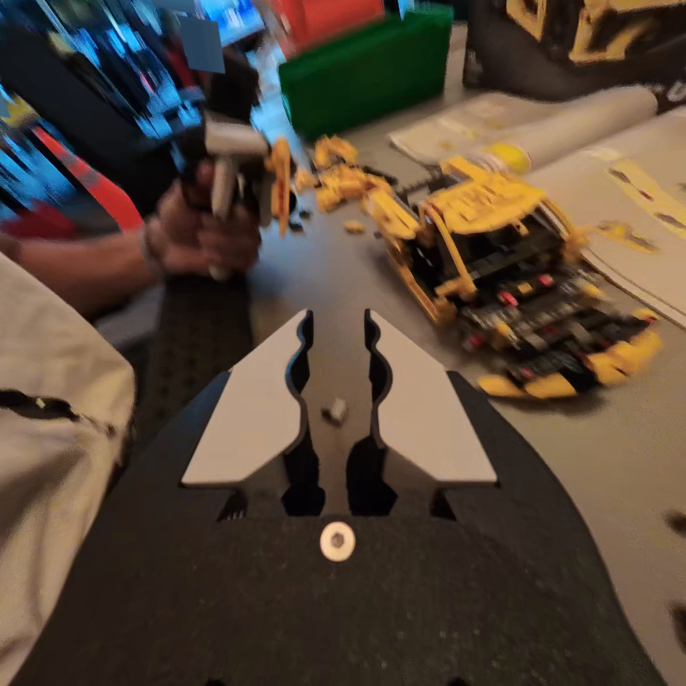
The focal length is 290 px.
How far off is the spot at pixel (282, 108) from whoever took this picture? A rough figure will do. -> 0.74 m.
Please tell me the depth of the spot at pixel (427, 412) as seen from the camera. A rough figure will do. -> 0.08 m.
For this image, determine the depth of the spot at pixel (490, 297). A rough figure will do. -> 0.22 m.
